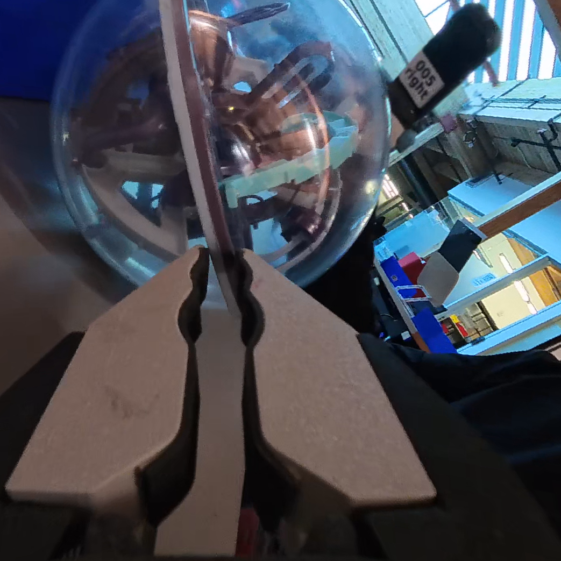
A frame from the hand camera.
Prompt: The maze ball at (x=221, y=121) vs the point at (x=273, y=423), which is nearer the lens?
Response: point at (x=273, y=423)

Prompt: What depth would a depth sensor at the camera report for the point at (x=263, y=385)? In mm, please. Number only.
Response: 81

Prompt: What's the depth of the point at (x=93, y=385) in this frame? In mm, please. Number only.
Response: 77

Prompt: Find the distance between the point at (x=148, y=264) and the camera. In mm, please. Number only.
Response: 159

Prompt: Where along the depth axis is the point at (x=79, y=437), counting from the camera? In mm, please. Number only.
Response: 67

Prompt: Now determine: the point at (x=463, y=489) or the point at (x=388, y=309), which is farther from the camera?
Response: point at (x=388, y=309)

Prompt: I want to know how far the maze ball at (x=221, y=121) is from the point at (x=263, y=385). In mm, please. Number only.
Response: 92

